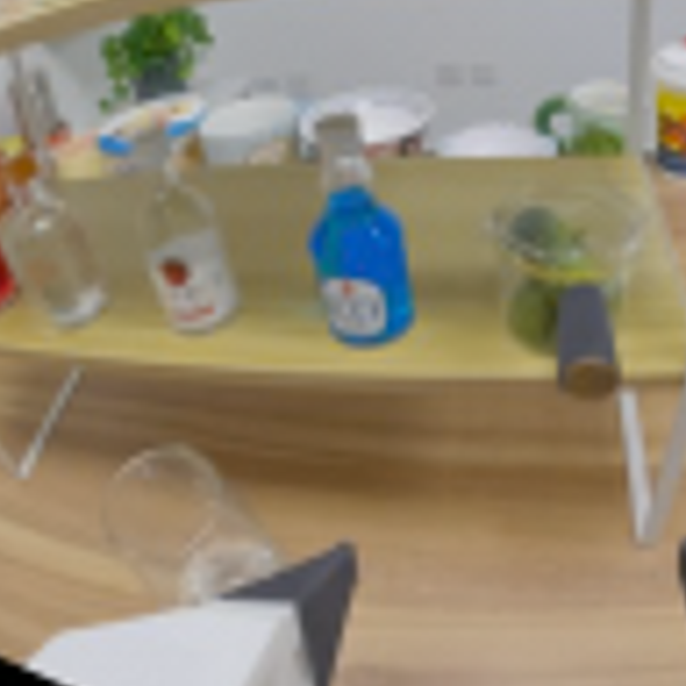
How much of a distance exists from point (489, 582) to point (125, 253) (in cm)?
29.7

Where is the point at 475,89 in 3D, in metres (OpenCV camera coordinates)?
(0.420, -0.850, 1.939)

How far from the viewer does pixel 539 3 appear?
1678 millimetres

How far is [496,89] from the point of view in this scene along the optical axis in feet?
6.297

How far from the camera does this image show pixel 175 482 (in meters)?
0.301

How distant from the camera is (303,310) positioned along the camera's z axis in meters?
0.308

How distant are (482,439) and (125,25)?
1.765 meters

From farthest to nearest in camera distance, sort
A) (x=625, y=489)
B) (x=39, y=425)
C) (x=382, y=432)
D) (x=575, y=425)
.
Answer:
(x=39, y=425) → (x=382, y=432) → (x=575, y=425) → (x=625, y=489)

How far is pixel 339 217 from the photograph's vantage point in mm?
246

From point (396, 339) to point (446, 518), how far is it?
0.160 metres

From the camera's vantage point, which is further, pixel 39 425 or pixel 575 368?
pixel 39 425

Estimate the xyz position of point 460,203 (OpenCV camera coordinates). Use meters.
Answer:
(0.068, -0.082, 0.355)

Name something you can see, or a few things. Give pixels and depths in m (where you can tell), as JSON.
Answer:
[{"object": "empty clear glass", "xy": [175, 510]}, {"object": "blue-liquid bottle", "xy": [360, 260], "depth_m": 0.248}, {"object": "small plant", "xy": [153, 53], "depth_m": 1.362}, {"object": "wooden table", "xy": [489, 632], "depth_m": 0.323}, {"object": "red label", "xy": [189, 267], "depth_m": 0.280}]

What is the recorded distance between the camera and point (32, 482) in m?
0.467

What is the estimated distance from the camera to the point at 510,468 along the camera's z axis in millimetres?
401

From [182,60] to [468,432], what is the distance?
1.329 meters

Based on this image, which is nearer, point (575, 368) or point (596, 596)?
point (575, 368)

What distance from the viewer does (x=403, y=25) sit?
184.4 cm
